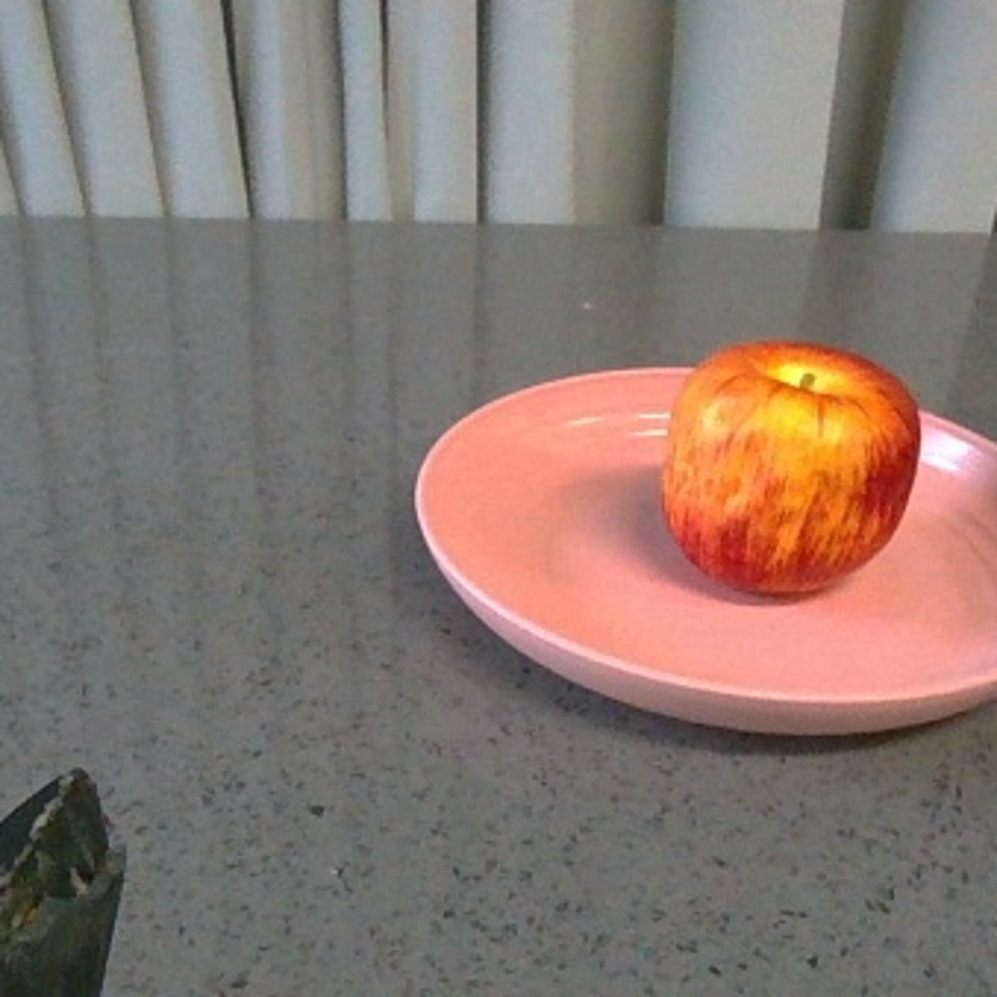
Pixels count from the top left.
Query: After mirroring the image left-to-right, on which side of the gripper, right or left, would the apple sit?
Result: left
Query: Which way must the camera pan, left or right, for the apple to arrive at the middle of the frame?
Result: right
